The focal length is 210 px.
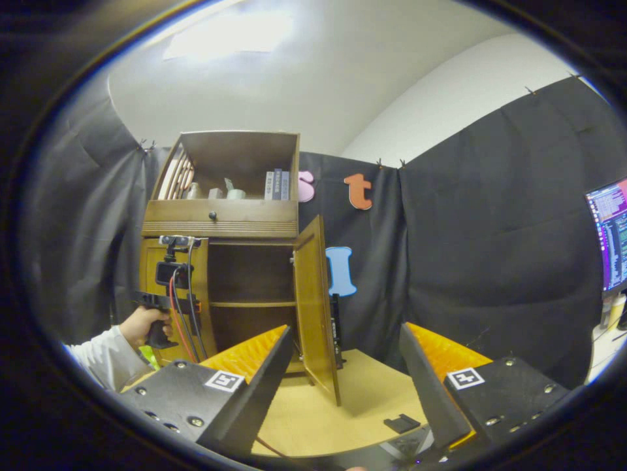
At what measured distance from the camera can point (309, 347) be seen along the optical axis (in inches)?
19.37

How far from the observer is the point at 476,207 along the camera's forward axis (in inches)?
30.62

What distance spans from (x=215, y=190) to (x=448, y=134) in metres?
1.50

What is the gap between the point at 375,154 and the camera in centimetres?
191.8

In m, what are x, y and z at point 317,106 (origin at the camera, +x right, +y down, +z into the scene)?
(-0.017, -1.703, 2.036)

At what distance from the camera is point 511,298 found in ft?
1.73

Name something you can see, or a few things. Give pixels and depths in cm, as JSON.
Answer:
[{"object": "cabinet", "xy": [223, 218], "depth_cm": 63.1}]

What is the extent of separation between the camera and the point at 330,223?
118.3cm

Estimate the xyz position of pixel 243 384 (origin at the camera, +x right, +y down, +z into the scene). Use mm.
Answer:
(-37, 77, 71)

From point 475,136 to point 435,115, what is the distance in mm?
612

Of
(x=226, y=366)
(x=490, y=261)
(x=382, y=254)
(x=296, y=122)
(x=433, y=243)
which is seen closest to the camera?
(x=226, y=366)

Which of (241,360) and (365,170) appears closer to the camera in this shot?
(241,360)

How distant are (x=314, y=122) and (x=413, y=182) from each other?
5.697 feet

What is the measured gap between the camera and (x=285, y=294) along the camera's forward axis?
0.92 m

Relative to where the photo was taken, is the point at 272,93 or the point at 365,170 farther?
the point at 272,93

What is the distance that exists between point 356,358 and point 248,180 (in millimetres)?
1158

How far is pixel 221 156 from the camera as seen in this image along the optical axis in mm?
955

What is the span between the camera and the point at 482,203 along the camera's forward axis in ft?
2.45
